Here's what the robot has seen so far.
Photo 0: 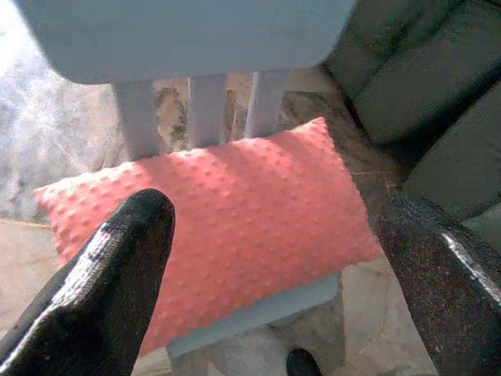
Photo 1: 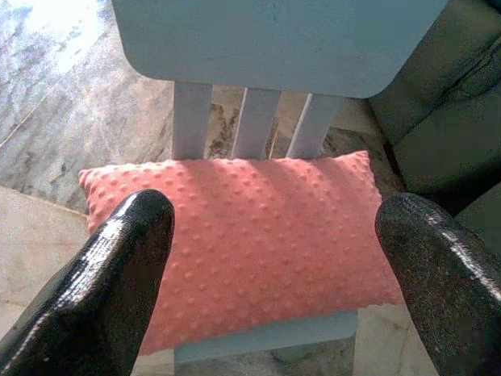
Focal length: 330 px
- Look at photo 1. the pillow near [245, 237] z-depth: 377mm
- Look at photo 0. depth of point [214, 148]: 449mm
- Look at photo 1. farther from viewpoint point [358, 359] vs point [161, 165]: point [358, 359]
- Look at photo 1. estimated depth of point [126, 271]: 67mm
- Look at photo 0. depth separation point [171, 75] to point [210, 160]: 65mm
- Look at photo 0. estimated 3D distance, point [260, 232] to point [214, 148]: 137mm
